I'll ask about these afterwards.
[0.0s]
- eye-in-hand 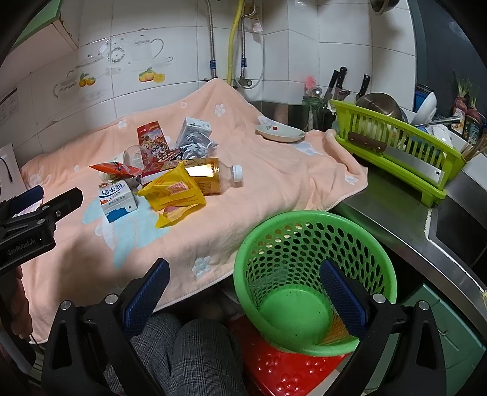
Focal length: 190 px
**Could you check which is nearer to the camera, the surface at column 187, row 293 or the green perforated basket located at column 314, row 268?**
surface at column 187, row 293

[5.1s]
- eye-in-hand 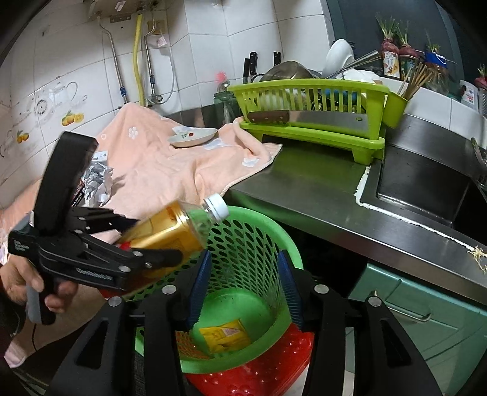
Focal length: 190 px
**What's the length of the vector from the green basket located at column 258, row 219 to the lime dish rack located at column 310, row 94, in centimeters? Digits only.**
29

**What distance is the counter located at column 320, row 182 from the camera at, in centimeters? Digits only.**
30

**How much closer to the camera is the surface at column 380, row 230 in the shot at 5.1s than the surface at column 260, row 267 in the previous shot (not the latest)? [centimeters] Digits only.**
16

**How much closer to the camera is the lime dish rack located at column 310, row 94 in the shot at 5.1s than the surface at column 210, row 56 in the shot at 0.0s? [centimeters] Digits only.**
21

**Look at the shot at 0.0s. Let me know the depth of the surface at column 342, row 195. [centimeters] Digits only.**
34

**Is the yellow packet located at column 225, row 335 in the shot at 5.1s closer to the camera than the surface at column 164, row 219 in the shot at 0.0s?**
nope

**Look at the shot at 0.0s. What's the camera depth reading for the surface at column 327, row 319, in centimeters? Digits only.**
38

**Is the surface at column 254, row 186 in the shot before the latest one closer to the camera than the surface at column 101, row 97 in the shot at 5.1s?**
yep

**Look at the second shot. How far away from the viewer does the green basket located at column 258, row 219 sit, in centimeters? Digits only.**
29

